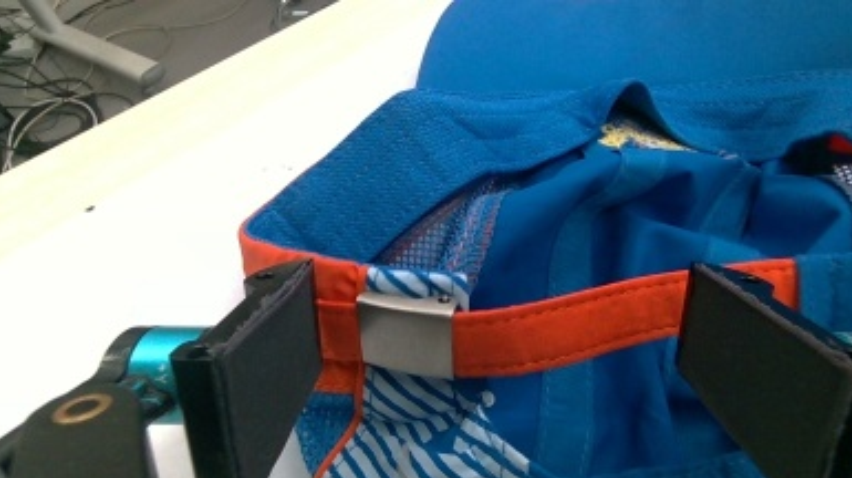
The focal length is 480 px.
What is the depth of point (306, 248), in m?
0.12
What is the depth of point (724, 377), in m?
0.08
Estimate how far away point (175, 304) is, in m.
0.14
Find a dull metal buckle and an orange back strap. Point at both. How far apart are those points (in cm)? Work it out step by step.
Dull metal buckle: at (410, 333), depth ≈ 9.5 cm
Orange back strap: at (558, 326), depth ≈ 9.5 cm
Gap in the image plane ≈ 2.9 cm
Depth gap = 9.5 - 9.5 = 0.0 cm
Total distance = sqrt(gap in the image plane^2 + depth gap^2) = sqrt(2.9^2 + 0.0^2) = 2.9 cm
